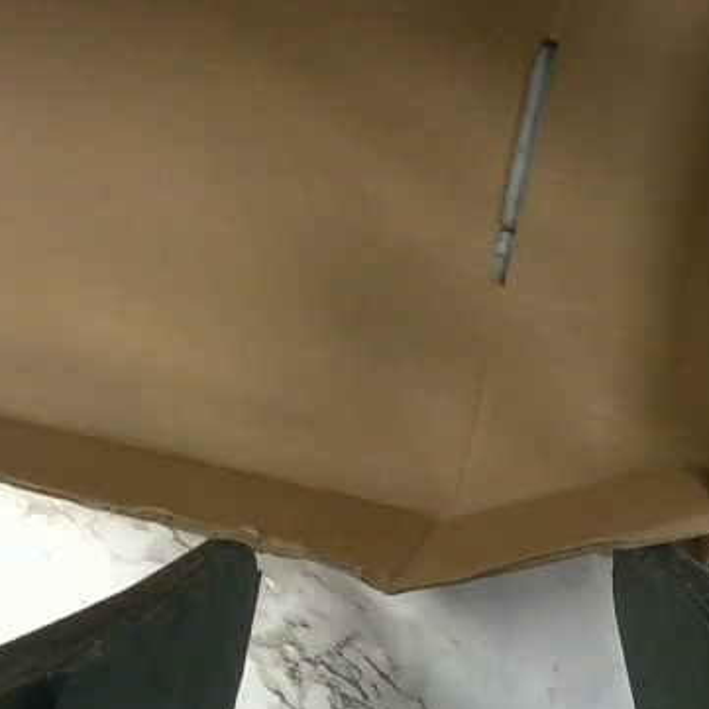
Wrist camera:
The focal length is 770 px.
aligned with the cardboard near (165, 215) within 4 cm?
No.
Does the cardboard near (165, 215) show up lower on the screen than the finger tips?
No.
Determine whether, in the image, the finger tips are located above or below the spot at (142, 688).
Above.
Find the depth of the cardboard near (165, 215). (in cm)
19.1 cm.
